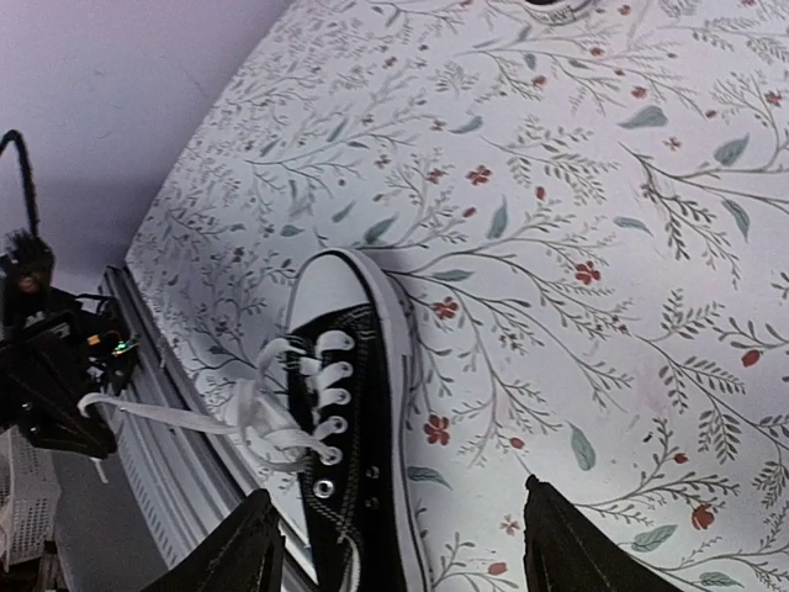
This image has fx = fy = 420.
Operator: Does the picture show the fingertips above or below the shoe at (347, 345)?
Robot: Below.
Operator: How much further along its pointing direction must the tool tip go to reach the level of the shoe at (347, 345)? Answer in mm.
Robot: 137 mm.
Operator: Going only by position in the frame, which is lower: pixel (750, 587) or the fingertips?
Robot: Pixel (750, 587).
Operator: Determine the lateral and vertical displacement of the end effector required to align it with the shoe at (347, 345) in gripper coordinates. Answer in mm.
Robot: 28 mm left, then 39 mm down.
